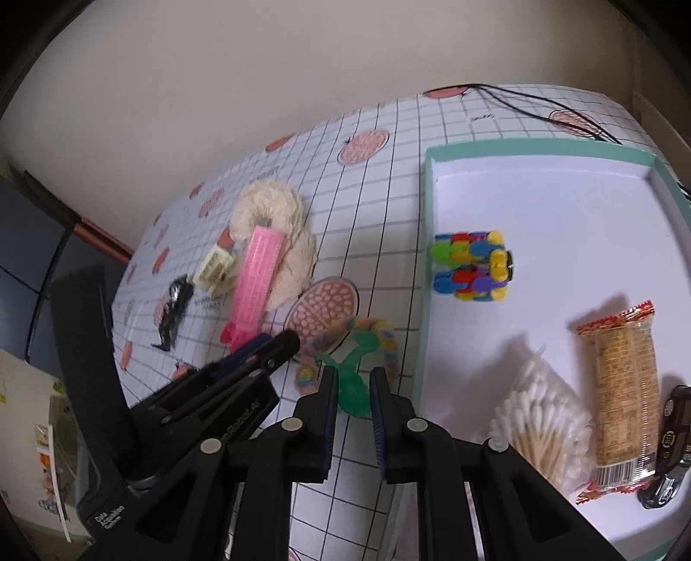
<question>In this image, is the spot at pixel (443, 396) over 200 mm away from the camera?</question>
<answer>nope</answer>
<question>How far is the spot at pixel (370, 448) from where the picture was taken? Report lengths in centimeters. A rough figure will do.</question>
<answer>14</answer>
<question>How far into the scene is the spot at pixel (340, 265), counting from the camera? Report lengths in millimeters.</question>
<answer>213</answer>
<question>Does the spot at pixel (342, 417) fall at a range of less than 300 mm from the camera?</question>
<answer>yep</answer>
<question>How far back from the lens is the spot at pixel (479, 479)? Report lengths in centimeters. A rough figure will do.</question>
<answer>6</answer>
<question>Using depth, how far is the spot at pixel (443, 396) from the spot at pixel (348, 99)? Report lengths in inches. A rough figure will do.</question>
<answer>18</answer>
